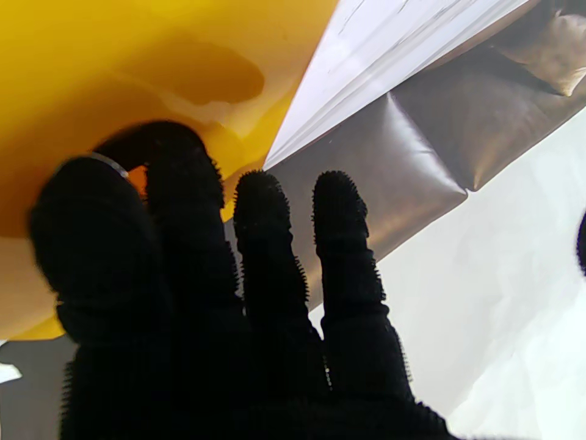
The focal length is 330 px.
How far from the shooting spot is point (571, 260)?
0.47 metres

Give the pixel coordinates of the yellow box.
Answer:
(37,79)

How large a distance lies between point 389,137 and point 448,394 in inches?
13.46

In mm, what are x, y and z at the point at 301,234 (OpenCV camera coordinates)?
(10, 19, 428)

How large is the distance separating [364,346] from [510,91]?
1.928ft

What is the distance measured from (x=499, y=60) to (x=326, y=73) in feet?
1.39

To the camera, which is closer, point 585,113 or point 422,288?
point 422,288

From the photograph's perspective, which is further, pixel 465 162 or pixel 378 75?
pixel 465 162

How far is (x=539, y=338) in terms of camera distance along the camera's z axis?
431 millimetres

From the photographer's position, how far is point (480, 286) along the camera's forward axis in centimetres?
44.3

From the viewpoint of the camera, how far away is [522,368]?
42.0 cm

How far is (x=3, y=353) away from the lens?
1.218 feet

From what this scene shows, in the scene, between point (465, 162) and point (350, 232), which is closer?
point (350, 232)

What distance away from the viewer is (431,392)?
0.40 meters

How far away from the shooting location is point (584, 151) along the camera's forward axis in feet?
1.72

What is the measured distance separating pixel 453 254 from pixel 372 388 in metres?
0.40

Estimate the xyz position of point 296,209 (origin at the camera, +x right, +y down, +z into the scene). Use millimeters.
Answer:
(4, -13, 437)

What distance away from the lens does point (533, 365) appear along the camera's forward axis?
1.385 feet
